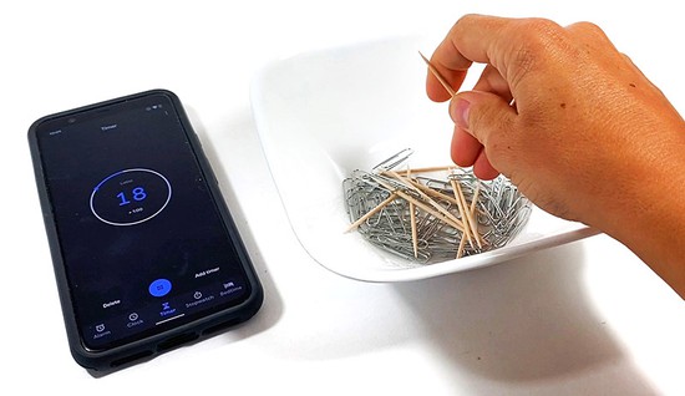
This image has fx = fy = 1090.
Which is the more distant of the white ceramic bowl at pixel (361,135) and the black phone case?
white ceramic bowl

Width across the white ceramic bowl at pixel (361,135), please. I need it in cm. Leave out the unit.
14

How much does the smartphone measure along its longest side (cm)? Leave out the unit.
14

